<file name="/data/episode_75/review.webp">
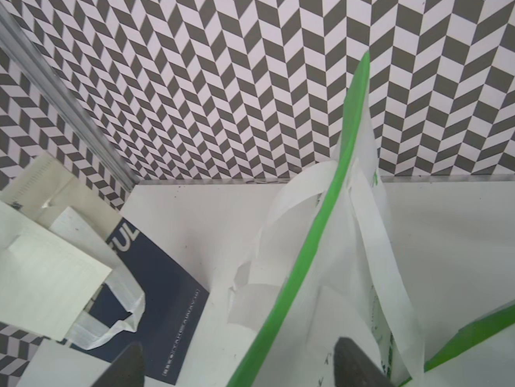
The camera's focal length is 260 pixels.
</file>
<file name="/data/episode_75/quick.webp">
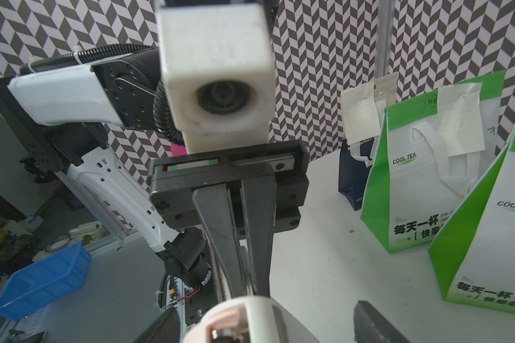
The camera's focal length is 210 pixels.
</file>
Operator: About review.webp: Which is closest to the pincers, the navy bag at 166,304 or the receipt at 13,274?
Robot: the receipt
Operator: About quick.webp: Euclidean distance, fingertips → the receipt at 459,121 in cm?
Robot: 42.6 centimetres
